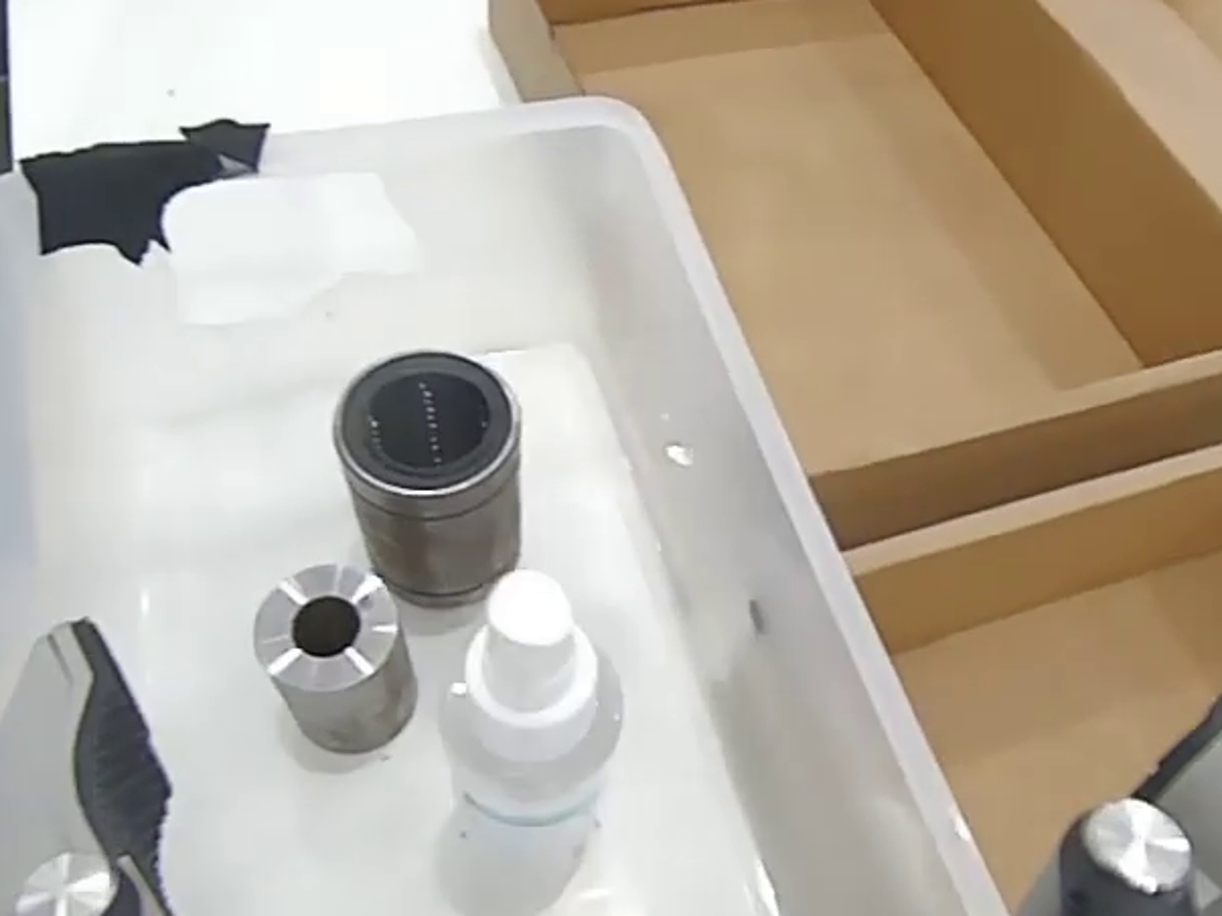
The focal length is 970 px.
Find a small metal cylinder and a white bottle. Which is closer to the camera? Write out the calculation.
Small metal cylinder: at (428, 432), depth ≈ 29.5 cm
White bottle: at (538, 700), depth ≈ 18.1 cm
Depths: 18.1 < 29.5
Closer: white bottle
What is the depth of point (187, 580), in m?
0.315
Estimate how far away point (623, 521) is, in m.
0.339
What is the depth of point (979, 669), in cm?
32.0
